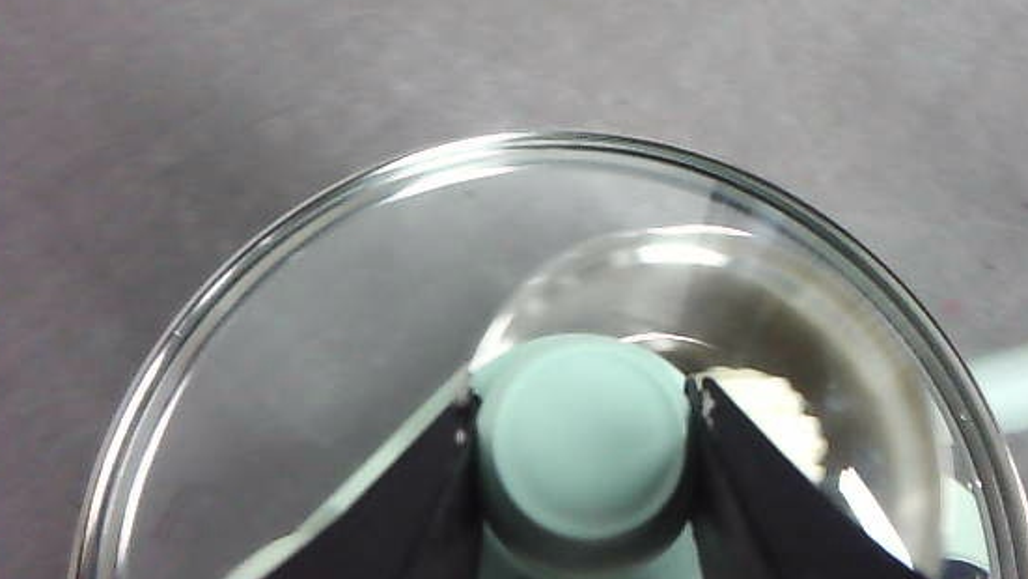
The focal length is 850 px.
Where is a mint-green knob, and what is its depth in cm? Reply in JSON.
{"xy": [583, 419], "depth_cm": 10.8}
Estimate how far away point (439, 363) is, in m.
0.181
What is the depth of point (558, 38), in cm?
51.0
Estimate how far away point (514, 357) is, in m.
0.117
